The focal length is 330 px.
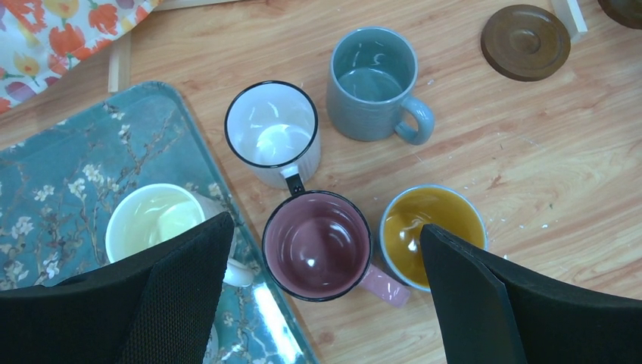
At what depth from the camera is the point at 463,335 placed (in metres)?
0.100

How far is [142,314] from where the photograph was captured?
0.079 meters

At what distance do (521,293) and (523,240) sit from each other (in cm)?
34.7

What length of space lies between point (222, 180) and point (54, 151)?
0.730 ft

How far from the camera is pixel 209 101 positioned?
42.0 cm

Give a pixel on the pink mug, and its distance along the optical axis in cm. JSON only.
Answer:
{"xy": [318, 244], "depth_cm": 36.1}

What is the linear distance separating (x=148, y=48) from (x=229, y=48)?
0.372ft

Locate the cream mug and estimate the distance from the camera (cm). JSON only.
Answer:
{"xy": [147, 220], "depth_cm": 33.3}

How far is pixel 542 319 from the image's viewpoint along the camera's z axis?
0.210ft

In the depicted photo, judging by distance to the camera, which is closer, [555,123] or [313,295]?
[313,295]

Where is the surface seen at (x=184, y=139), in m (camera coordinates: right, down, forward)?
(-0.176, -0.057, 0.403)

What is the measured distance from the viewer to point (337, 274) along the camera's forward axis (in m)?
0.352

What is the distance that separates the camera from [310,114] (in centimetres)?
32.5

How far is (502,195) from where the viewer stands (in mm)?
380

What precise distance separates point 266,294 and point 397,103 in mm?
244

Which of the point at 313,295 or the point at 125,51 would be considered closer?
the point at 313,295

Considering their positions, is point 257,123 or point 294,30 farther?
point 294,30

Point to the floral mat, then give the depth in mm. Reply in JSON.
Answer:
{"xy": [60, 174], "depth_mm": 393}

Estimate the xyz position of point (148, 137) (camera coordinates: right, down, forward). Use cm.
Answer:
(-22.3, -5.9, 40.4)

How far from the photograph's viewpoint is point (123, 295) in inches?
2.80
